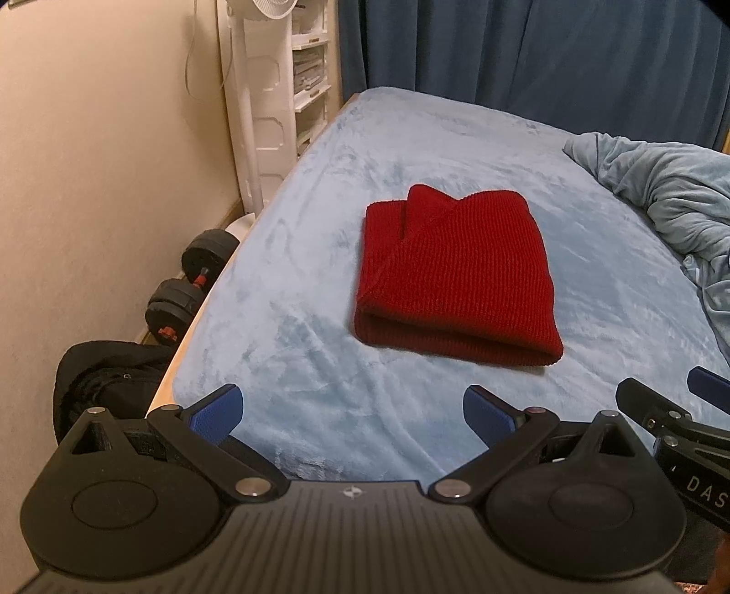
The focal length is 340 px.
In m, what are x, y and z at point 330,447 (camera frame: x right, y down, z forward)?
(-0.024, 0.133, 0.302)

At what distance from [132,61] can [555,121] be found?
5.207 feet

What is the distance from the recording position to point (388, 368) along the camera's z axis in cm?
36.5

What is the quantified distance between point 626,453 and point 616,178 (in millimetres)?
1120

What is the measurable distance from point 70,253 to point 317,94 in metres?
1.06

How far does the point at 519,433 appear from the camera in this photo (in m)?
0.08

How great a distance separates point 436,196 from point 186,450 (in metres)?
0.49

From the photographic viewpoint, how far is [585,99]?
103.5cm

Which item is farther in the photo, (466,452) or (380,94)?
(380,94)

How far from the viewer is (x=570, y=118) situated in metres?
1.13

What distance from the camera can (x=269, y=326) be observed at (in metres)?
0.40

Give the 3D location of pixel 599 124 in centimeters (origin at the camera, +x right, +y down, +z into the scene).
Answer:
(110.5, -82.2, 108.5)

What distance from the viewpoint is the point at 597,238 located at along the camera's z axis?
60.3 centimetres

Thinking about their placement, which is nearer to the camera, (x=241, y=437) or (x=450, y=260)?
(x=241, y=437)

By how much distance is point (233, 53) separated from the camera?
0.71 meters

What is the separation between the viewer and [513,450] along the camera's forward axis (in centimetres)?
7.3

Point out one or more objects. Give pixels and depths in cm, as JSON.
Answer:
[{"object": "curtain", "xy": [524, 50], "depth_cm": 100.9}, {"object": "folded red knit", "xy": [456, 278], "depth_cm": 37.2}]

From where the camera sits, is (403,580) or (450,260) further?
(450,260)
